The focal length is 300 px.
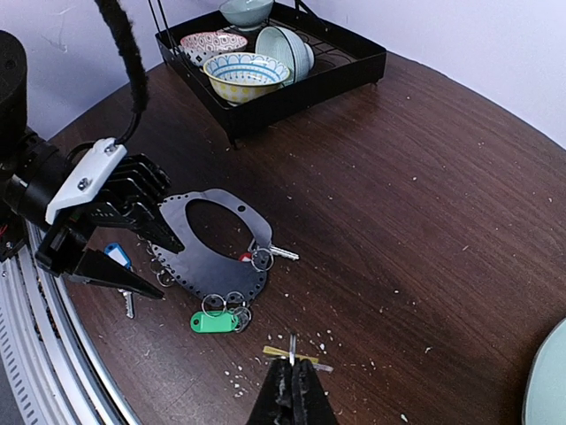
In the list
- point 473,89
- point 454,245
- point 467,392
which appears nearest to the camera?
point 467,392

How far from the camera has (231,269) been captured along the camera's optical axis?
30.1 centimetres

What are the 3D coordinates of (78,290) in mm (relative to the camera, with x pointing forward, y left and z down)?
(298, 256, 100)

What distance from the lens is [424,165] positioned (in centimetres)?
36.6

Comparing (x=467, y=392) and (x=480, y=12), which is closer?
(x=467, y=392)

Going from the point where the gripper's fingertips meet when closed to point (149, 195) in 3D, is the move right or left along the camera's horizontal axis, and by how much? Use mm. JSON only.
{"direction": "left", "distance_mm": 69}

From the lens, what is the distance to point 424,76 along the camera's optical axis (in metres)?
0.49

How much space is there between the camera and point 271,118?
0.38 metres

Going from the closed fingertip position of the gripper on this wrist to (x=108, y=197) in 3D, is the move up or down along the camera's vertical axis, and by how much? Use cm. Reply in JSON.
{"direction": "up", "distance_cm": 6.0}

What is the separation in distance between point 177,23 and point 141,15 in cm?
9.7

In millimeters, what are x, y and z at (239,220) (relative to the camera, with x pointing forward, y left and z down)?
(339, 54, 12)

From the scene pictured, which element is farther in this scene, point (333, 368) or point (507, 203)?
point (507, 203)

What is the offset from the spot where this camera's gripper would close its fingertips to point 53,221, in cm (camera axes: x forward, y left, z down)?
(5.6, 14.7, -4.7)

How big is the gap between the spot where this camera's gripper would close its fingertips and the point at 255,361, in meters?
0.18

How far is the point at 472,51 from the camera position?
0.42 m

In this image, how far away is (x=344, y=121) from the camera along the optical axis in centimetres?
42.1

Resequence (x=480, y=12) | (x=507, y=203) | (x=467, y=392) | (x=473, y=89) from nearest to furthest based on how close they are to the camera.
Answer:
(x=467, y=392) → (x=507, y=203) → (x=480, y=12) → (x=473, y=89)

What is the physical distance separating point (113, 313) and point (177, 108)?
1.144 ft

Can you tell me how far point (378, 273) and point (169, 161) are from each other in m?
0.31

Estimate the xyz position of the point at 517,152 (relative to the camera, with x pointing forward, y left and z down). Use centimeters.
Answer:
(37.0, -36.4, -8.9)

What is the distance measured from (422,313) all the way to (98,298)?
13.91 inches

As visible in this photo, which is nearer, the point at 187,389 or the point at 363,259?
the point at 187,389

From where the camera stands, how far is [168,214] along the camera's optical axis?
34.5 cm

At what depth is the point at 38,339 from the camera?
10.28 inches

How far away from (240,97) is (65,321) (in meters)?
0.36

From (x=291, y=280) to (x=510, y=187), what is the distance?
0.33m

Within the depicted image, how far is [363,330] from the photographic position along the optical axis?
26.0cm
